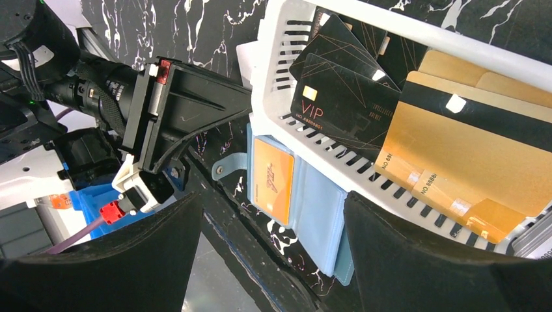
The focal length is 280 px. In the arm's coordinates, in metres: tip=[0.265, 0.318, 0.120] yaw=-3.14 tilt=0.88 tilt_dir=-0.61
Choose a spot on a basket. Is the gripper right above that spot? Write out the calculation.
Basket: pixel (284, 28)
Where the gripper would land: (357, 149)
Gap right in the image ≈ -0.057 m
Gap up in the image ≈ 0.081 m
Image right, in the arm's axes = (cos(yaw), sin(yaw)) = (cos(-3.14), sin(-3.14)) = (-1.000, -0.002)
Image up, in the arm's axes = (-sin(yaw), cos(yaw)) = (0.002, -1.000)
Move = gap right · image right + gap up · image up = -0.057 · (-1.000, -0.002) + 0.081 · (0.002, -1.000) = (0.057, -0.081) m
New position = tip + move = (0.265, 0.318) + (0.057, -0.081) = (0.322, 0.237) m
Length of the move = √(0.057² + (-0.081)²) = 0.099 m
Lined up (within 0.02 m)? 0.099 ≥ 0.02, so no
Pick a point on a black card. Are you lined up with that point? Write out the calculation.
Black card: pixel (344, 103)
Where the gripper would land: (357, 149)
Gap right in the image ≈ -0.013 m
Gap up in the image ≈ 0.033 m
Image right, in the arm's axes = (cos(yaw), sin(yaw)) = (cos(-3.14), sin(-3.14)) = (-1.000, -0.002)
Image up, in the arm's axes = (-sin(yaw), cos(yaw)) = (0.002, -1.000)
Move = gap right · image right + gap up · image up = -0.013 · (-1.000, -0.002) + 0.033 · (0.002, -1.000) = (0.013, -0.033) m
New position = tip + move = (0.265, 0.318) + (0.013, -0.033) = (0.278, 0.285) m
Length of the move = √(0.013² + (-0.033)²) = 0.035 m
Lined up (within 0.02 m)? 0.035 ≥ 0.02, so no
